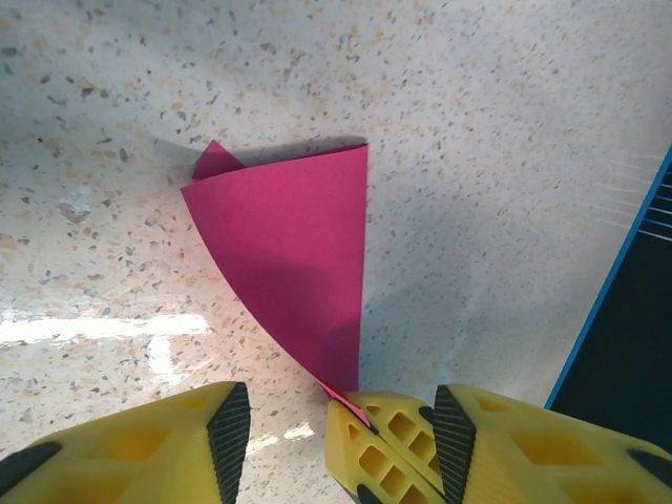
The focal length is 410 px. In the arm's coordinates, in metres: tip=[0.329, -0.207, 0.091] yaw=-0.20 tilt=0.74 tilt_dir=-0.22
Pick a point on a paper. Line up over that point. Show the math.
Paper: at (295, 253)
Spot straight below the gripper: (191, 269)
Gap right in the image ≈ 0.043 m
Gap up in the image ≈ -0.008 m (measured parallel to the ground, though from here the point appears above the landing spot)
Image right, in the arm's axes = (cos(yaw), sin(yaw)) = (cos(-0.20), sin(-0.20)) = (0.980, -0.199)
Image up, in the arm's axes = (-sin(yaw), cos(yaw)) = (0.199, 0.980)
Move = gap right × image right + gap up × image up = 0.043 × (0.980, -0.199) + (-0.008) × (0.199, 0.980) = (0.041, -0.016) m
New position = tip + move = (0.329, -0.207) + (0.041, -0.016) = (0.370, -0.223) m
Distance to move = √(0.041² + (-0.016)²) = 0.044 m
Already lined up (within 0.02 m)? 0.044 ≥ 0.02, so no
